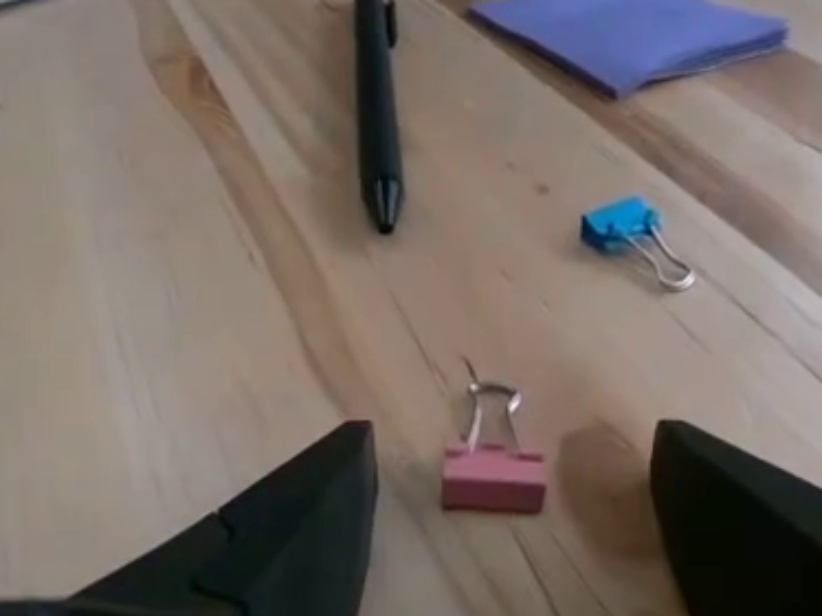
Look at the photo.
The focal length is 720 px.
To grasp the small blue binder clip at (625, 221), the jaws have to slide right.
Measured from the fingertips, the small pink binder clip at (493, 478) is 0.8 cm away.
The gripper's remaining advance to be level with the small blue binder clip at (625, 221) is 5.4 cm.
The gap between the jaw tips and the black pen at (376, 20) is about 16.5 cm.
